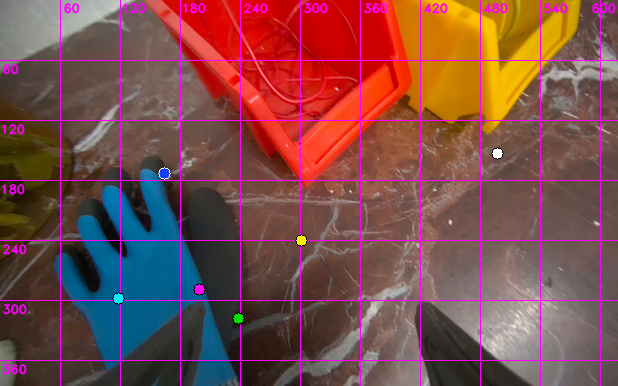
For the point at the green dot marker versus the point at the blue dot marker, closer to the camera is the point at the green dot marker.
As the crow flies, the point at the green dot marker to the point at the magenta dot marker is 43 mm.
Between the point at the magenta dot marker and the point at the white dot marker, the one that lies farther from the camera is the point at the white dot marker.
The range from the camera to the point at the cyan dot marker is 146 mm.
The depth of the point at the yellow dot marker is 170 mm.
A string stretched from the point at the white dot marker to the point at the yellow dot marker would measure 174 mm.
